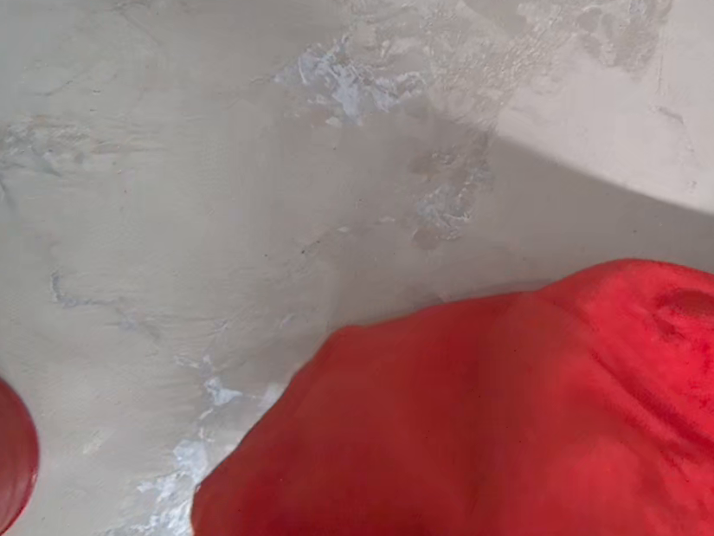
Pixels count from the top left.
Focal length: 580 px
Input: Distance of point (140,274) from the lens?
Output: The camera is 0.318 metres from point (140,274).
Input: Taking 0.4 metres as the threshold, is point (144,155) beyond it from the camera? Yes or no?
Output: no
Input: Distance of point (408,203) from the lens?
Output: The camera is 0.313 metres from point (408,203).
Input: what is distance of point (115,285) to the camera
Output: Maybe 0.318 metres.
